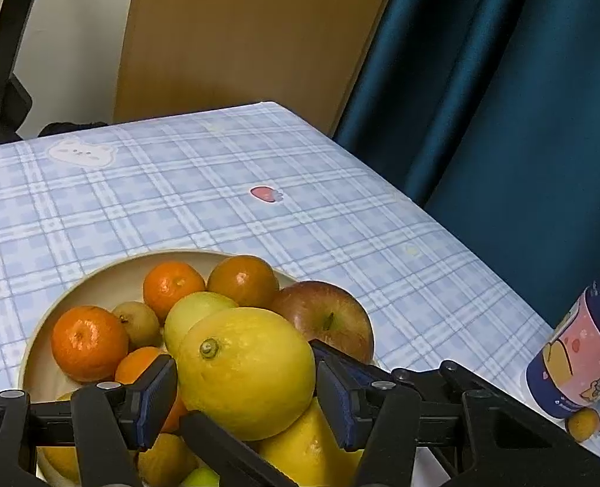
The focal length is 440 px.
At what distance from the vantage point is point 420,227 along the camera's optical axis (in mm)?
447

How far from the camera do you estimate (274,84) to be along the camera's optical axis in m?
0.566

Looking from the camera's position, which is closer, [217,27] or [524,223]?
[524,223]

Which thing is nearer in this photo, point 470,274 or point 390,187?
point 470,274

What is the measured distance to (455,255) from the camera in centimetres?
42.9

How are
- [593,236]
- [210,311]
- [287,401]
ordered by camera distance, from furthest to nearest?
[593,236], [210,311], [287,401]

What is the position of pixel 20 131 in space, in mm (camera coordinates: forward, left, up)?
(1058, 797, 335)

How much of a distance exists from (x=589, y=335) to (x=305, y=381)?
22.9cm

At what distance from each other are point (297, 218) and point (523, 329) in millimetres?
239

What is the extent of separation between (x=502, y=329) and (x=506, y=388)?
0.069m

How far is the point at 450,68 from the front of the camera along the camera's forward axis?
52.7 cm

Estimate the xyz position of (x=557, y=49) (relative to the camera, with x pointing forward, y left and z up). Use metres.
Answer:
(0.360, -0.266, 0.195)

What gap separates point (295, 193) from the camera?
0.414 metres

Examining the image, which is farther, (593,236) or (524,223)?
(524,223)

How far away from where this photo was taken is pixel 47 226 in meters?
0.277

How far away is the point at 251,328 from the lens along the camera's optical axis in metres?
0.144

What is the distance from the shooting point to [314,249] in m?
0.358

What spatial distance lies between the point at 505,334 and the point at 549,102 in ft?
0.777

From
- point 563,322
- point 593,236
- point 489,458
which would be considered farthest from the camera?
point 593,236

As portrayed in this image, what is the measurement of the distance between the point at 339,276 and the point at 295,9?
35.8cm

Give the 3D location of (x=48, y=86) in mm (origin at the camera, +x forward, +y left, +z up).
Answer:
(1014, 677, 444)

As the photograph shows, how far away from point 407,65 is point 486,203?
22.9 centimetres

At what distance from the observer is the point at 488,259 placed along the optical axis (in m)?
0.483
